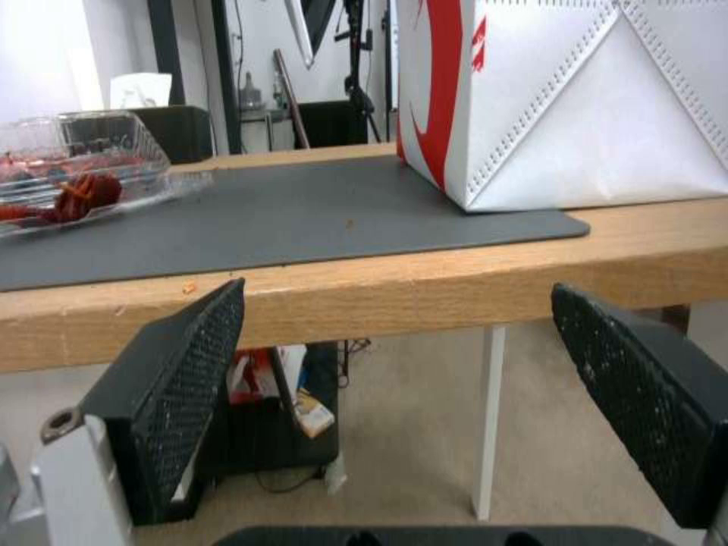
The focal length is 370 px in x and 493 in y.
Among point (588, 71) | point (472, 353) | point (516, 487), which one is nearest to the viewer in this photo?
point (588, 71)

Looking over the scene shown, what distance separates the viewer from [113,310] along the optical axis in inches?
6.72

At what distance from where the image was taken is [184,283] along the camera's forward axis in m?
0.186

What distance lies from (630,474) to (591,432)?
14.6cm

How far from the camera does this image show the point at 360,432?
129.0cm

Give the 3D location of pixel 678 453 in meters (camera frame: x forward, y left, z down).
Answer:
(0.073, -0.063, 0.027)

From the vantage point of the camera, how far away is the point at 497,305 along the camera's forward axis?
17.7 centimetres

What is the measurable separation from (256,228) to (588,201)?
0.225 m

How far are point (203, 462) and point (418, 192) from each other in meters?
1.092

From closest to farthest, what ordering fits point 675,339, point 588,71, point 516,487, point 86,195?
point 675,339
point 588,71
point 86,195
point 516,487

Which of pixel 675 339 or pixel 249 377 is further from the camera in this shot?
pixel 249 377

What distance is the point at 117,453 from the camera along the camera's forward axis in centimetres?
6.7

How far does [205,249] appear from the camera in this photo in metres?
0.223

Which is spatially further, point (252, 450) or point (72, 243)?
point (252, 450)

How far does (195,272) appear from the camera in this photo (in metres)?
0.194

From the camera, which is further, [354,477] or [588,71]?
[354,477]

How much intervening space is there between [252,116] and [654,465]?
1.931 metres

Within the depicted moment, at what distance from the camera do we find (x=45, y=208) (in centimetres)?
27.9

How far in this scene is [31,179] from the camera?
0.358 metres

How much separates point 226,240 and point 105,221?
5.56 inches

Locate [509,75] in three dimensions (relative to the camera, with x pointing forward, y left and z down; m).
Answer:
(0.222, -0.087, -0.091)

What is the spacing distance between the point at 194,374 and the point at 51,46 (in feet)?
2.957

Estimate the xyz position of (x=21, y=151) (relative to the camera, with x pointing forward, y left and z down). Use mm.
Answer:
(398, 376, -102)
